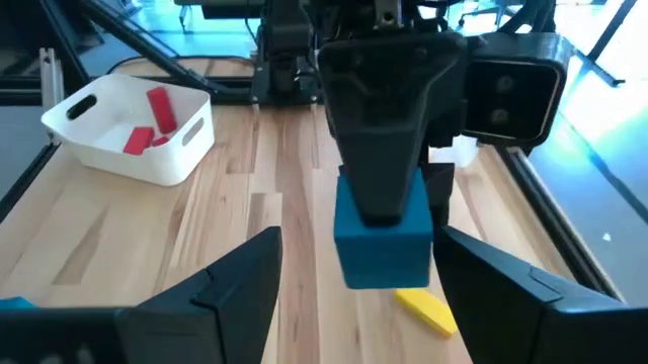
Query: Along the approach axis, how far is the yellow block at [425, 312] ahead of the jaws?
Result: 18.7 cm
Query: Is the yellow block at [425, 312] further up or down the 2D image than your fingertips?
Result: down
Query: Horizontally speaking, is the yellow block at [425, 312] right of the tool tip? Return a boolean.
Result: true
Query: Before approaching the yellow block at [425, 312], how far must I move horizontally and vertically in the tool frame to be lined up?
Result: 9.2 cm right, 20.2 cm down
